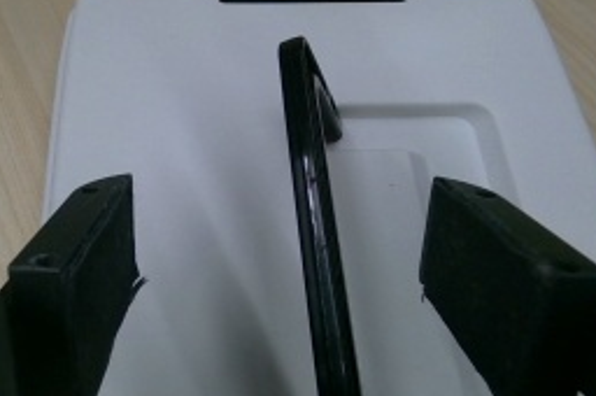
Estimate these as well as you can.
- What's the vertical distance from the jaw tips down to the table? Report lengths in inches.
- The drop is 2.5 inches.
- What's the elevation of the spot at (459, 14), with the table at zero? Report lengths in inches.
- Its height is 1.1 inches.
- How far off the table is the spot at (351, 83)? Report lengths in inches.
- Its height is 1.1 inches.
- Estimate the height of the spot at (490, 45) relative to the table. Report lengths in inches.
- Its height is 1.1 inches.
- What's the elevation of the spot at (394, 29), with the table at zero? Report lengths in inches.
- Its height is 1.1 inches.
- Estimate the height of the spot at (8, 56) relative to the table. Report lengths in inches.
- It's 0.0 inches up.
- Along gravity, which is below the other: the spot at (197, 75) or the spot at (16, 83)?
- The spot at (16, 83) is lower.
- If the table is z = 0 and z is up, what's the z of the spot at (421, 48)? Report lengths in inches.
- Its height is 1.1 inches.
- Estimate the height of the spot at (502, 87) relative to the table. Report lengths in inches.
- Its height is 1.1 inches.
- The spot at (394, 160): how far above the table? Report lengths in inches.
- It's 1.0 inches up.
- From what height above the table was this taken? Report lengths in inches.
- The camera is at 6.7 inches.
